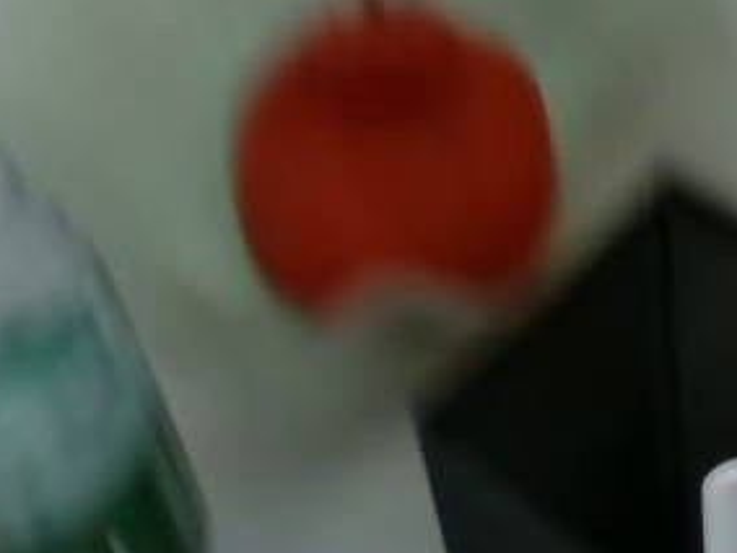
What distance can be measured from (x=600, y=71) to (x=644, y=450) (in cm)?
18.4

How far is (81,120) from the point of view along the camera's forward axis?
0.462m

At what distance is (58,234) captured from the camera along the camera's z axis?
29.0 cm

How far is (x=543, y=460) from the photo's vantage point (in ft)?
0.920

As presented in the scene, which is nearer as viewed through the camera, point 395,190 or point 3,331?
point 3,331

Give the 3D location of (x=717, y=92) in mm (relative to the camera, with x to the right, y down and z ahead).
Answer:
(105, -55, 467)

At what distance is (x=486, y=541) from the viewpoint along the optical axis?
0.284 meters

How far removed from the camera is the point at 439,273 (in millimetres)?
380

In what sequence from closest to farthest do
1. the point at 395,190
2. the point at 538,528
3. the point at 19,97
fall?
the point at 538,528
the point at 395,190
the point at 19,97

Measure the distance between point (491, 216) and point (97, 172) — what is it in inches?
5.15

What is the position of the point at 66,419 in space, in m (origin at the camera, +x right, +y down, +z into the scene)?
(-0.056, 0.026, 0.292)

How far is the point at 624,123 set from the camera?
0.449 meters

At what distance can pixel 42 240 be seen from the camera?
11.21 inches

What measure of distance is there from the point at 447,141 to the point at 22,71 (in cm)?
13.5

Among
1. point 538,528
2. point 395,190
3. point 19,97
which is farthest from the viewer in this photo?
point 19,97

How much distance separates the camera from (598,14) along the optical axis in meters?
0.457

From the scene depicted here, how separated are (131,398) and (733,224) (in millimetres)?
119

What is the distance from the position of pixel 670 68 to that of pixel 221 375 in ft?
0.499

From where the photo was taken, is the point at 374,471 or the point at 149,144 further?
the point at 149,144

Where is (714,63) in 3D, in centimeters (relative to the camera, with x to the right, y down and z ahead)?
(9.4, -5.8, 42.4)

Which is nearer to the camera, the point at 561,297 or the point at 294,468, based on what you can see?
the point at 561,297

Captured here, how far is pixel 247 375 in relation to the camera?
0.430 m

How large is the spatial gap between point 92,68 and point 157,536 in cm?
18.7
